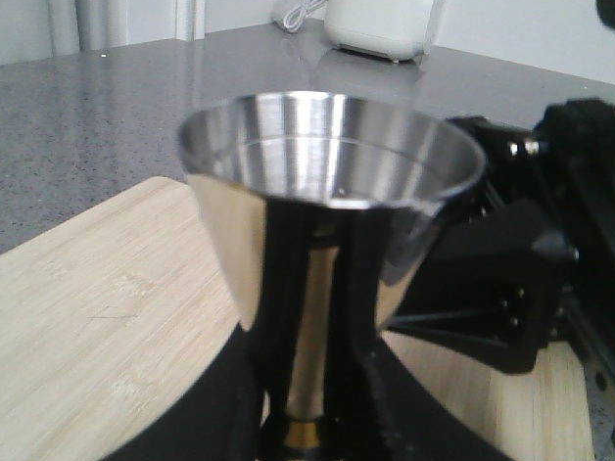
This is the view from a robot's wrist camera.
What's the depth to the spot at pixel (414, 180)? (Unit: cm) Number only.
10.1
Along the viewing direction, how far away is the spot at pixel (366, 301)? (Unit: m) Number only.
0.071
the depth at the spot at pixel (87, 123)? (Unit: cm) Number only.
44.4
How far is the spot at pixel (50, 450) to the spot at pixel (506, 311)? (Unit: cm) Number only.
15.4
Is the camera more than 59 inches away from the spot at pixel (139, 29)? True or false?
false
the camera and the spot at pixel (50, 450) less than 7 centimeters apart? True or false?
false
